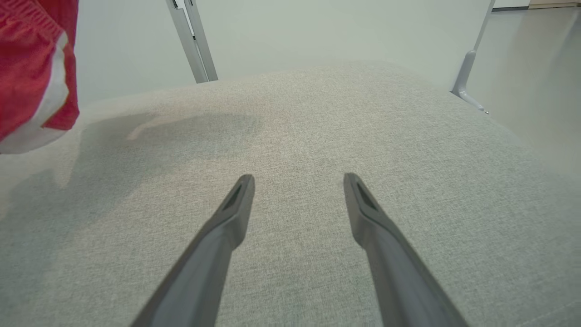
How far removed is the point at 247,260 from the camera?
0.162 meters

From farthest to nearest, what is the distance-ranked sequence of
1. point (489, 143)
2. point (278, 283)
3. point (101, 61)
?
point (101, 61) > point (489, 143) > point (278, 283)

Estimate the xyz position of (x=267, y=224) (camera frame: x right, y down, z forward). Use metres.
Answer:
(-0.018, 0.051, 0.180)

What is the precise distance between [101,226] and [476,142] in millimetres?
379

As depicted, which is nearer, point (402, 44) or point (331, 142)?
point (331, 142)

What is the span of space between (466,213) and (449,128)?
0.399 feet

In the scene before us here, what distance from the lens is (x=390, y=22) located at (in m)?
0.634

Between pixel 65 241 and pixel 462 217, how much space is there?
0.330m

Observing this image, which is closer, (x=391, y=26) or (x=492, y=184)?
(x=492, y=184)

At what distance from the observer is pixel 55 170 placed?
0.245 meters

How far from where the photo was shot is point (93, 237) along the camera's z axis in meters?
0.179

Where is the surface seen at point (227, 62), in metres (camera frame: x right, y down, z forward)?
(-0.173, -0.281, 0.625)

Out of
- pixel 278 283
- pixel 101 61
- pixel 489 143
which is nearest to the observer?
pixel 278 283

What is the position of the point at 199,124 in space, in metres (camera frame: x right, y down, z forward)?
(-0.115, -0.048, 0.284)

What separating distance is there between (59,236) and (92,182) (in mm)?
59

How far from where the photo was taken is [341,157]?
8.99 inches

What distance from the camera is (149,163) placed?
237 millimetres

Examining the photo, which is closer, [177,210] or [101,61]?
[177,210]

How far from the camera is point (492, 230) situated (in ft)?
0.552

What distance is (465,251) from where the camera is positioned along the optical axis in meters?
0.159

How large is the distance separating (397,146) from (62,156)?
39.5 cm

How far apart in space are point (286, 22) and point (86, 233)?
24.10 inches

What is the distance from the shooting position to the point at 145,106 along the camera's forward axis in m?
0.340
